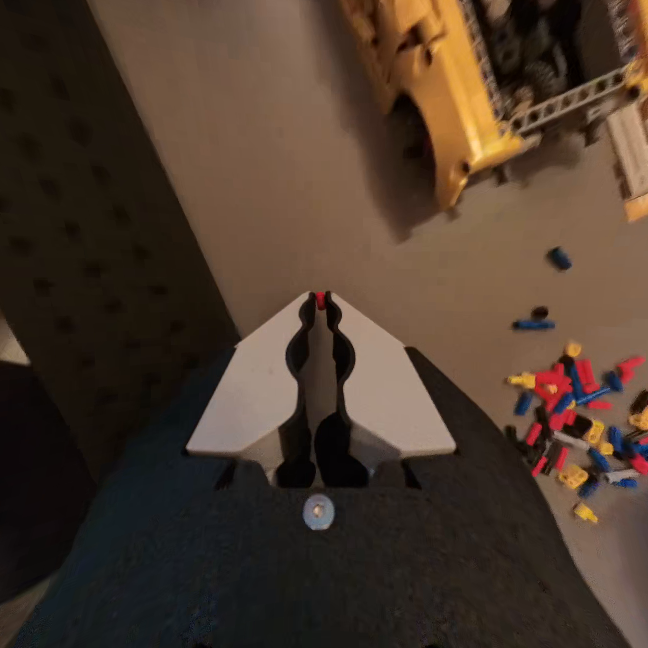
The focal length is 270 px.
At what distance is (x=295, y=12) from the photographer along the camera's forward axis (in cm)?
15.0

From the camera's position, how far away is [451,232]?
0.553ft

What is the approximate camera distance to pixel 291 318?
11.1cm

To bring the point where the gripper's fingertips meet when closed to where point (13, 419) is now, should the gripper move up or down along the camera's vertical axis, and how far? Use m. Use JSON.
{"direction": "down", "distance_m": 0.065}

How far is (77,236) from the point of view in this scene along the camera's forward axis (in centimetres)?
13.7

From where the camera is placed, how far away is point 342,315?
0.374 ft

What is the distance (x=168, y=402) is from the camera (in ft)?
0.494

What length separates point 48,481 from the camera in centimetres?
15.4

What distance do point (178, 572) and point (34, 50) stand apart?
22.1cm

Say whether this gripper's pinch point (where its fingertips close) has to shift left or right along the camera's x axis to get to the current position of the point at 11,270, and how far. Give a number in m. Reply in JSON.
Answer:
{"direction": "left", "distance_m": 0.152}

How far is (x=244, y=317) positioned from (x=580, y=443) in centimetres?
23.8

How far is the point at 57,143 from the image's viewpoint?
0.435ft

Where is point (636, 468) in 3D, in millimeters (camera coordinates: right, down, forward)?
(216, 100, 188)

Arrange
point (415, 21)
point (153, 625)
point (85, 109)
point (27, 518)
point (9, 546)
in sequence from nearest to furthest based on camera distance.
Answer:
1. point (153, 625)
2. point (415, 21)
3. point (85, 109)
4. point (27, 518)
5. point (9, 546)

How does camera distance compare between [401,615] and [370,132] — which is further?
[370,132]

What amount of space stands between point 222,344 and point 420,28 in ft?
0.569

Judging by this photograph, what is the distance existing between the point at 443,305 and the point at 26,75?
0.246 m

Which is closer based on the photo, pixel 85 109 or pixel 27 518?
pixel 85 109

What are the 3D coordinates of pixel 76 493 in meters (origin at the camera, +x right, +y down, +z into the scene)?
(-0.153, 0.105, 0.168)

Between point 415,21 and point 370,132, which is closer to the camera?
point 415,21

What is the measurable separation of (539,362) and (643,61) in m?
0.154

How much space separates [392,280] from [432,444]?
121 millimetres

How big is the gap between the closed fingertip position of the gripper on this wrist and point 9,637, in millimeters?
550

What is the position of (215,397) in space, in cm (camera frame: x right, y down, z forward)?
(-3.1, 2.1, 7.7)

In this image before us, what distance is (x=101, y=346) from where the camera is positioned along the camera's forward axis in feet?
0.468

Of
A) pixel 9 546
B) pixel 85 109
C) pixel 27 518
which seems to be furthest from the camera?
pixel 9 546

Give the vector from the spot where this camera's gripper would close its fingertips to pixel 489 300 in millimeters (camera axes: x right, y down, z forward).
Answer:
(107, 0, 22)
